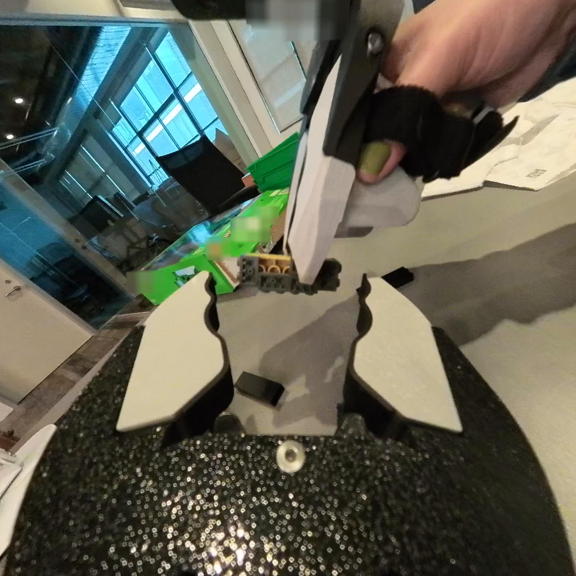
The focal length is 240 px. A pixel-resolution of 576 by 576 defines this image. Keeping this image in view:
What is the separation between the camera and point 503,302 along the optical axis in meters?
0.162

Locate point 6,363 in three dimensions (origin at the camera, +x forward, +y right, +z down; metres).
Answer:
(2.526, -2.946, 0.786)

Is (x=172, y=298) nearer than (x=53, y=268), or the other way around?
(x=172, y=298)

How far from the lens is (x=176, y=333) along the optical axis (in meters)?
0.084

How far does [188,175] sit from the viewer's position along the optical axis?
3.913ft

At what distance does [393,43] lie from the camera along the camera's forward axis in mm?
109

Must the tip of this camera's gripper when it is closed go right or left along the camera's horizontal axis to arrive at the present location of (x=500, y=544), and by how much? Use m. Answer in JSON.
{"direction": "right", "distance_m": 0.034}

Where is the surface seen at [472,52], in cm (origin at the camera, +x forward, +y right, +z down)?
(9.8, 7.5, -9.5)

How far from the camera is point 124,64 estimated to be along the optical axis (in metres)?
3.623

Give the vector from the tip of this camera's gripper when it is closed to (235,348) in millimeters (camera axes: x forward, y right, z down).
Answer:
(126, -58, 76)

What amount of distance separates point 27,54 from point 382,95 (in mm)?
5009

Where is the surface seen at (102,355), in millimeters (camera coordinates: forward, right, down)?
(2437, -1868, 682)

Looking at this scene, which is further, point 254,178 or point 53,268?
point 53,268

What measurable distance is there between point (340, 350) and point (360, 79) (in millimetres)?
169

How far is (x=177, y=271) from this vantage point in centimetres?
39.9

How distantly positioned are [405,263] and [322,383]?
14.4 cm

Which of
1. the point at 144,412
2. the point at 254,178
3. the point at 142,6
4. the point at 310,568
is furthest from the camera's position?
the point at 142,6

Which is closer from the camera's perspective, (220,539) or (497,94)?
(220,539)

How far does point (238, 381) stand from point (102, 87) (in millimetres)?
5597

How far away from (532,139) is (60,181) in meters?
6.340

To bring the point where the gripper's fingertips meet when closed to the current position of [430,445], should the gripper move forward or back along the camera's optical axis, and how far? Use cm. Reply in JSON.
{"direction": "back", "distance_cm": 8.9}

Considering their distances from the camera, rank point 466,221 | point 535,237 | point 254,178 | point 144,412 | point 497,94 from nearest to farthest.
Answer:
point 144,412 → point 497,94 → point 535,237 → point 466,221 → point 254,178

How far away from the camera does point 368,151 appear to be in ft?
0.327

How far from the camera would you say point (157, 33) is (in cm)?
336.1

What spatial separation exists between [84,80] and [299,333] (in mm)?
5328

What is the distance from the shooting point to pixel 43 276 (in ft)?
9.621

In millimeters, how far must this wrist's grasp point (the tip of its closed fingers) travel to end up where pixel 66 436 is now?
111
